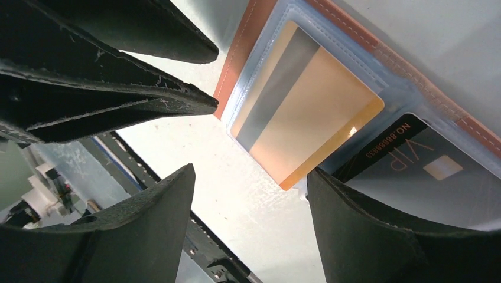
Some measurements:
Prompt: To get to the black VIP card at (413,160) in this view, which way must the gold credit card at (301,112) slide, left or right?
Response: Right.

Prompt: As seen in the frame, should the black VIP card at (413,160) be carried up or down to reach the gold credit card at (301,112)?
Response: Up.

Prompt: Quick check: if the gripper pushes 20 millimeters straight ahead, do the fingertips stop short of the gold credit card at (301,112)?
Response: Nope.

